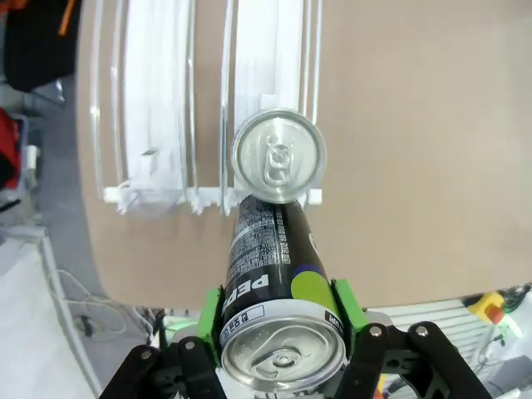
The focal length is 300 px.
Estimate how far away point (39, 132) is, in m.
1.123
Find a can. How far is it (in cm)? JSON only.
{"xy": [278, 153], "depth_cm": 17.4}
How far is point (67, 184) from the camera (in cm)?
121.1
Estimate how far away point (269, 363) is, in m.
0.115
